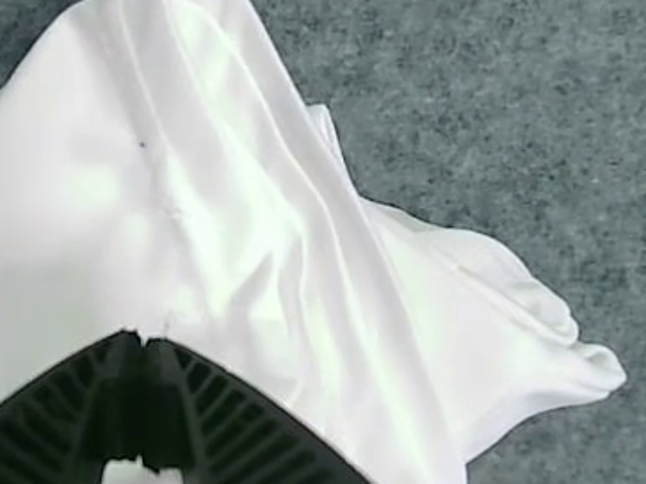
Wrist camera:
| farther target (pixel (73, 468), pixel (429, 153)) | pixel (429, 153) |
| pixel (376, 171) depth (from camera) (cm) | 21 |
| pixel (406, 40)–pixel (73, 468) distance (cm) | 15 |
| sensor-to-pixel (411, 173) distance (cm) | 21 |
